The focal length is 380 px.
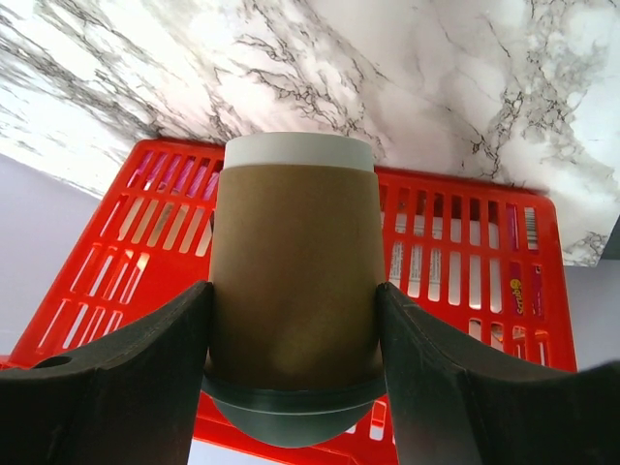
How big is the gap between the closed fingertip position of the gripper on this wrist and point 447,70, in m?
0.15

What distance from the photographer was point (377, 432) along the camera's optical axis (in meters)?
0.25

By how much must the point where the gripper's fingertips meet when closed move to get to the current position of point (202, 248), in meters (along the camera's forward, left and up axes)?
(0.161, 0.083, 0.009)

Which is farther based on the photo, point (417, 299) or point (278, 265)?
point (417, 299)

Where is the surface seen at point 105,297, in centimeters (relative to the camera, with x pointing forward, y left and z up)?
(30.2, 16.6, -4.9)

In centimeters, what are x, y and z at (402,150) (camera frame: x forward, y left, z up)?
(30.3, -7.2, 6.9)

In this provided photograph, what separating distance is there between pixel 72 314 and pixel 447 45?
1.049 feet

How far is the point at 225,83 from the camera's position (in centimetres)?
27.0

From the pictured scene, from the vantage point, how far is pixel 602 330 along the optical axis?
462 millimetres

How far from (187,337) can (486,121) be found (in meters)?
0.23

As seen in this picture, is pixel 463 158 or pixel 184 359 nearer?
pixel 184 359

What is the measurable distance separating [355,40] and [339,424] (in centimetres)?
19.1

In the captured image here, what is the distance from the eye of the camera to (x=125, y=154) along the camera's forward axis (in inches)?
17.14

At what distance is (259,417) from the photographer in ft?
0.39

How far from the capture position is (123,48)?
25.7cm

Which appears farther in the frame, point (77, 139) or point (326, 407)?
point (77, 139)

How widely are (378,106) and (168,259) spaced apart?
0.659 ft

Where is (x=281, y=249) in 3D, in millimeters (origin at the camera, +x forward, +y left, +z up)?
(120, 10, -4)

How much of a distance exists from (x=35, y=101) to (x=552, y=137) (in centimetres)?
44.1

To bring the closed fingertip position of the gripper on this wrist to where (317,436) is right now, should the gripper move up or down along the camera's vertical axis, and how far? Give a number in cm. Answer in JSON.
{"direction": "down", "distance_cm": 4.6}

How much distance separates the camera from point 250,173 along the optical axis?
12.5 cm

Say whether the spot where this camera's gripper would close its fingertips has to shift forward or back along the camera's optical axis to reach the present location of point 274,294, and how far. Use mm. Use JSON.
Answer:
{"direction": "back", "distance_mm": 30}

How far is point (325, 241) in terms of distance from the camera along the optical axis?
122mm

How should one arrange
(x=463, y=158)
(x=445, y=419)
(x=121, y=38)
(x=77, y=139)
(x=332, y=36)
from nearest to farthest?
(x=445, y=419) → (x=332, y=36) → (x=121, y=38) → (x=463, y=158) → (x=77, y=139)

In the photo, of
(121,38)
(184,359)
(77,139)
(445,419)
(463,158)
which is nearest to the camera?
(445,419)

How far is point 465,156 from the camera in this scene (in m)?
0.29

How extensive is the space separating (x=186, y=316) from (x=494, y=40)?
19.3 cm
